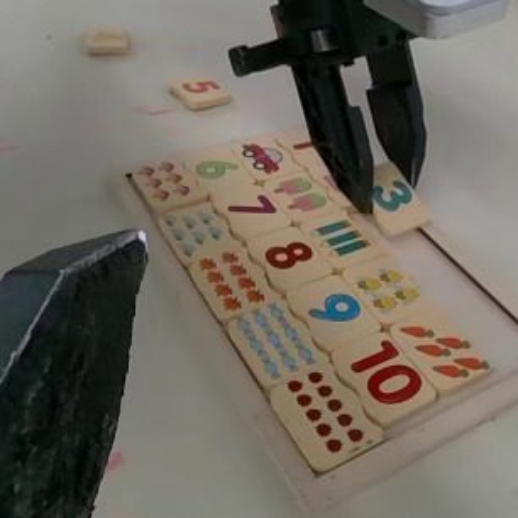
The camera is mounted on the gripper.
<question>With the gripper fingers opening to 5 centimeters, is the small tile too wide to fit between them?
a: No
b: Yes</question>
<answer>a</answer>
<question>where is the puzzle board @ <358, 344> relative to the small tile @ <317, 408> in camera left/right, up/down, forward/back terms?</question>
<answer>1.6 centimeters to the right, 1.8 centimeters up and 2.4 centimeters forward</answer>
